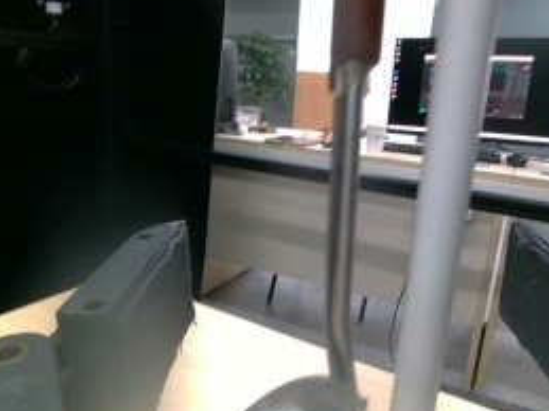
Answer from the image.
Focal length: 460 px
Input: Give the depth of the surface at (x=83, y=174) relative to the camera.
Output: Roughly 1.57 m from the viewpoint.
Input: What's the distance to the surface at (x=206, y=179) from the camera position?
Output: 1.38 m or so.
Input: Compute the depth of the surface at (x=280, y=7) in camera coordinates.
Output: 4.84 m, roughly.
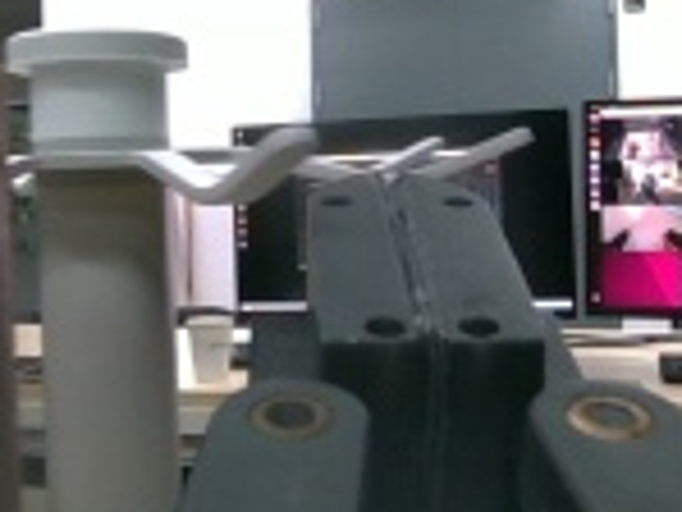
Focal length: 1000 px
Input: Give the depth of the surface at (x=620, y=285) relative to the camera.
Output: Roughly 1.62 m from the viewpoint.
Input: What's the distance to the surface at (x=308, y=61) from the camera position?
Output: 4.58 m or so.
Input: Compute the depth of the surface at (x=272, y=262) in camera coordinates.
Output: 1.79 m, roughly.
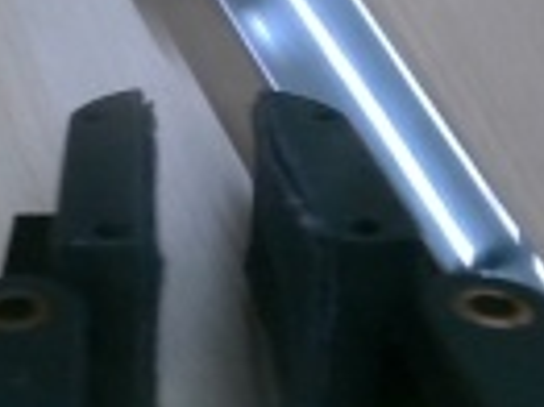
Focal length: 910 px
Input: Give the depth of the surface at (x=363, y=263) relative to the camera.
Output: Roughly 0.08 m from the viewpoint.
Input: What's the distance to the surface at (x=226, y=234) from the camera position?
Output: 0.10 m or so.
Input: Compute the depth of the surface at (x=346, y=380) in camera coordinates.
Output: 0.08 m, roughly.
